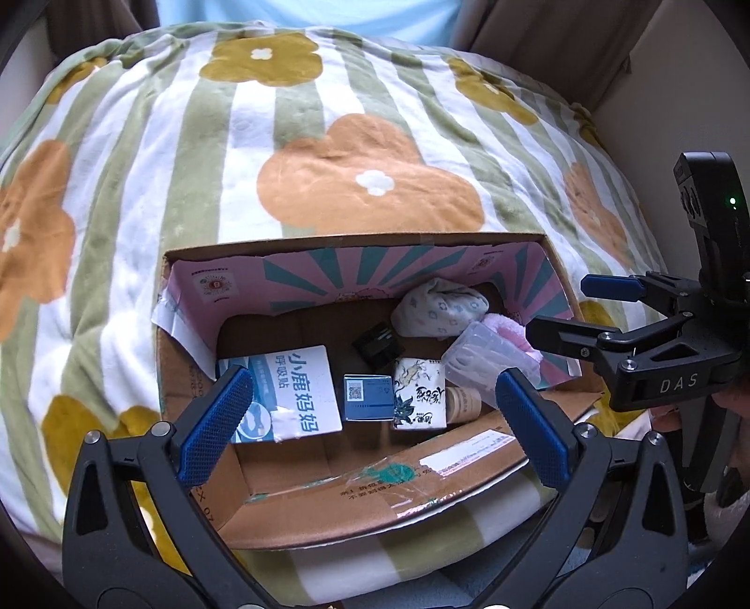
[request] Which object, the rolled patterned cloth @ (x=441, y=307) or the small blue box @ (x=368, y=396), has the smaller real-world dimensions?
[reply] small blue box
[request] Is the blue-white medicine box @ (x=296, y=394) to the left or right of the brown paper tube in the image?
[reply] left
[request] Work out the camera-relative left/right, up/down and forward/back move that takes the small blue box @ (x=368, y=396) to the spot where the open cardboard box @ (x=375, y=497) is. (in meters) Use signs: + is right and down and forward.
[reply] 0.005, 0.045, -0.065
